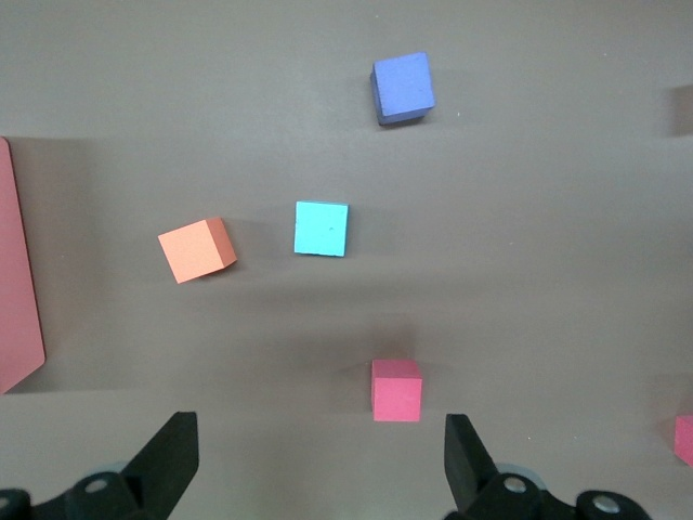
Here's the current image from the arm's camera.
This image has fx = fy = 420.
Q: Would moving the gripper leftward in the image take it from the orange block at pixel 198,249 toward the sky-blue block at pixel 401,80?
A: No
Q: If the pink block at pixel 395,384 tows the orange block at pixel 198,249 behind it, which way is the pair heading in the image, right or left?
A: Right
Q: If this photo were rotated 180 degrees, which would then sit nearer the top edge, the orange block at pixel 198,249 or the pink block at pixel 395,384?
A: The pink block
